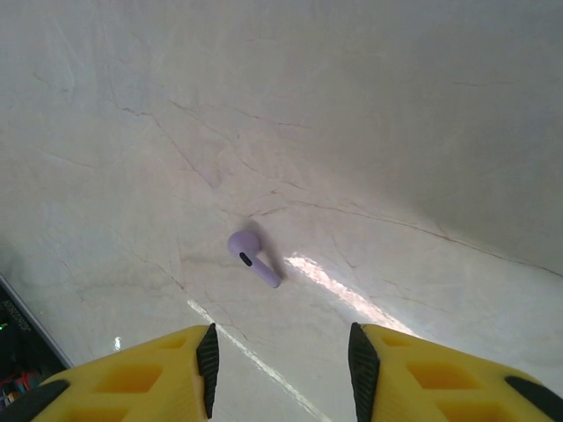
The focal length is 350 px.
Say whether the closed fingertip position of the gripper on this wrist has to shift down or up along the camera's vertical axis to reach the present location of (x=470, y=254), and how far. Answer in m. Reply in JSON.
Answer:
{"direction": "up", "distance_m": 0.020}

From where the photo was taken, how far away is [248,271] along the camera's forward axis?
17.8 cm

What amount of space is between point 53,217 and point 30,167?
5.0 centimetres

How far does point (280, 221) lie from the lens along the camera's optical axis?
16.4 cm

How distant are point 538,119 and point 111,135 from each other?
0.223 meters

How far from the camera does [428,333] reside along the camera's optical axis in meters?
0.134

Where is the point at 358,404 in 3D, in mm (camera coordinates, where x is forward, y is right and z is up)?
(84, 20, -47)

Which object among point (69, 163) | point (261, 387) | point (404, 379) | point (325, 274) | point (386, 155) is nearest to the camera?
point (404, 379)

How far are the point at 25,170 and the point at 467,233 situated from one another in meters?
0.332

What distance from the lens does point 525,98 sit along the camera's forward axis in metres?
0.108

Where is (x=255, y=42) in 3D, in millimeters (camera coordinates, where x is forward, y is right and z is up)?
(157, -10, 77)

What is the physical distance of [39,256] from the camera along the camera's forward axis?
302 mm

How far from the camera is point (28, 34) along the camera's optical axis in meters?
0.258

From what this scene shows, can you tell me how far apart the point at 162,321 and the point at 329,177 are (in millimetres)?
149

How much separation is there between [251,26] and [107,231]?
6.57 inches

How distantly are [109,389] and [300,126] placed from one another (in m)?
0.119

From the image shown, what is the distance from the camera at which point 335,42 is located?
138 millimetres

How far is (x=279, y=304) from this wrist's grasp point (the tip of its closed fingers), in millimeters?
79

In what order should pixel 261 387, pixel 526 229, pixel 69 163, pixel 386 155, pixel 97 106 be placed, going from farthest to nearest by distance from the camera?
pixel 69 163, pixel 97 106, pixel 261 387, pixel 386 155, pixel 526 229

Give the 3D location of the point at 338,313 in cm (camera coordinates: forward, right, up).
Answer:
(15.4, 2.7, -4.5)

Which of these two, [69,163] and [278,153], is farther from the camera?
[69,163]

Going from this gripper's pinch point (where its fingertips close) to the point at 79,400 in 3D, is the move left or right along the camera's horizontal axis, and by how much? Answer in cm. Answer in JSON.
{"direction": "left", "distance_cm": 3.4}

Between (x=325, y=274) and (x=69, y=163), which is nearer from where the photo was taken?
(x=325, y=274)

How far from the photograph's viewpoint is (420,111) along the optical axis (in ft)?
0.410

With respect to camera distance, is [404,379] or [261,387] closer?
[404,379]

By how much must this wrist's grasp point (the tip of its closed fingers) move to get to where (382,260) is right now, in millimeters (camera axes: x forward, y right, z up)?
(47, 41, 15)

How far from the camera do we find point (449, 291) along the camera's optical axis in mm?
128
